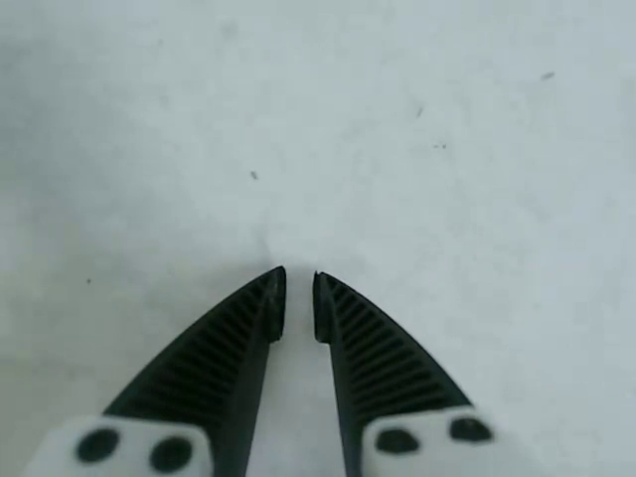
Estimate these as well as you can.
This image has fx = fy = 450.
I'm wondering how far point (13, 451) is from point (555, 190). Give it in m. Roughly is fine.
0.20 metres
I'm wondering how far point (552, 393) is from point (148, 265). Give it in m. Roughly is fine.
0.14 metres
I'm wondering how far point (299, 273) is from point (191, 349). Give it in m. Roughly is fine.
0.05 metres
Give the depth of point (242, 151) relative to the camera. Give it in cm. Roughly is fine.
14 centimetres
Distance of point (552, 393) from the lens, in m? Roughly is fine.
0.15 metres
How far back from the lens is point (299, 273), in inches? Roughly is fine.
6 inches
